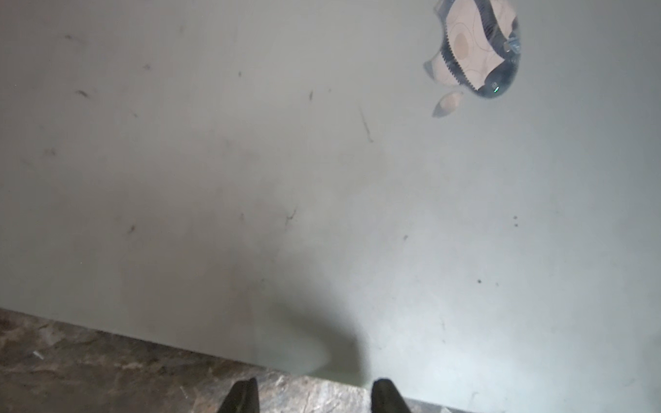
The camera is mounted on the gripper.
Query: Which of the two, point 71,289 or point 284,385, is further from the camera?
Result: Point 284,385
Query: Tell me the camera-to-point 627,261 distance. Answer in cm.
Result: Approximately 11.9 cm
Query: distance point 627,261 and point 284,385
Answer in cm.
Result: Approximately 12.6 cm
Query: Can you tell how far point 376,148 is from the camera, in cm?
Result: Approximately 10.0 cm
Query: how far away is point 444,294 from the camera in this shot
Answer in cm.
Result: Approximately 10.7 cm
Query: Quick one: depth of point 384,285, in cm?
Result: Approximately 10.4 cm
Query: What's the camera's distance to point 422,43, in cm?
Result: Approximately 10.1 cm
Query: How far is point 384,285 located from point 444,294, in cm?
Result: Approximately 2.0 cm
